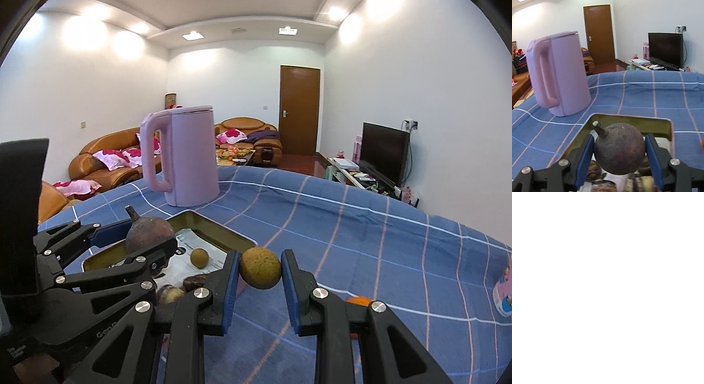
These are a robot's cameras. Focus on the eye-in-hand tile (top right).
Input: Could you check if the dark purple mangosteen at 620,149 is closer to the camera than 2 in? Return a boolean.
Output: false
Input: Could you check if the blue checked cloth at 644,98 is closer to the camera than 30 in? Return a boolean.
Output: true
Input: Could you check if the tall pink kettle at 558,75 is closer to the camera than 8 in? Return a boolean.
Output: false
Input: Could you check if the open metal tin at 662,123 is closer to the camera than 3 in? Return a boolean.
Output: false
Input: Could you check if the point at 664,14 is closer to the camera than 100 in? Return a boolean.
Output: true
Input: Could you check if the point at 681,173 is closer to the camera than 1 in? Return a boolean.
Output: false
